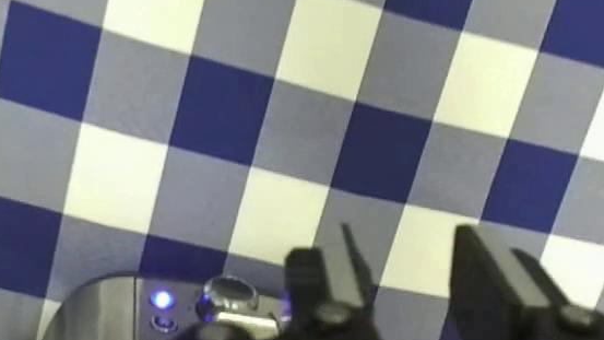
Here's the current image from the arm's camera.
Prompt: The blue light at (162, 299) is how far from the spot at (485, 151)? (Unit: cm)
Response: 17.7 cm

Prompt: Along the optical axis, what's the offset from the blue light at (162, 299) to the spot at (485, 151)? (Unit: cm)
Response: 5.4 cm

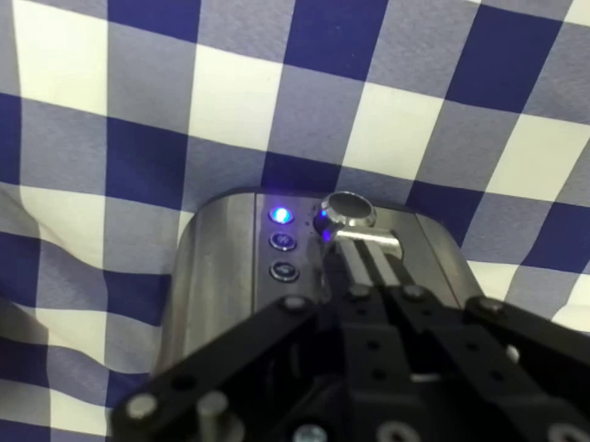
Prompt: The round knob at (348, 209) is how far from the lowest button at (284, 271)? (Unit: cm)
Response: 4.0 cm

